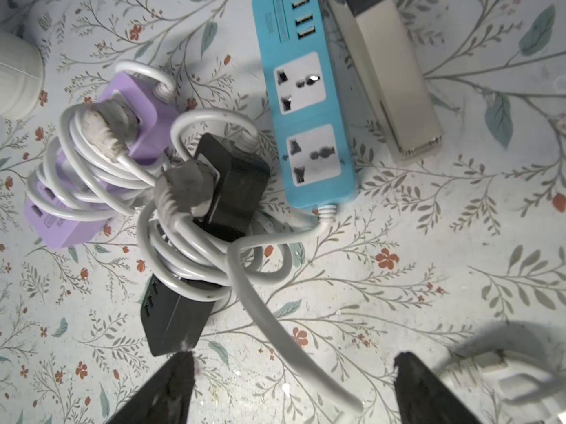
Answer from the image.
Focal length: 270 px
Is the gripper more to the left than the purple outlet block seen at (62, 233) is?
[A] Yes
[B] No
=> B
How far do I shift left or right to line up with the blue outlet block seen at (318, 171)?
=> 0.5 inches to the right.
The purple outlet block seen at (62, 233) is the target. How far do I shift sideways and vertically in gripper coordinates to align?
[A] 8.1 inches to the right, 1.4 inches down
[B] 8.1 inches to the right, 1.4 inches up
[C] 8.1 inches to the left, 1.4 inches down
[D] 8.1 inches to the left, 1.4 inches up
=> C
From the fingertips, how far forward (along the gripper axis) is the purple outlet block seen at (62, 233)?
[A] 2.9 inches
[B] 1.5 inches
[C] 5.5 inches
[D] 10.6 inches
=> C
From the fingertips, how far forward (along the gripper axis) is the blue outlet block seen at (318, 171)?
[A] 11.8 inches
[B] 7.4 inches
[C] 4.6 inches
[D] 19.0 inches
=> C
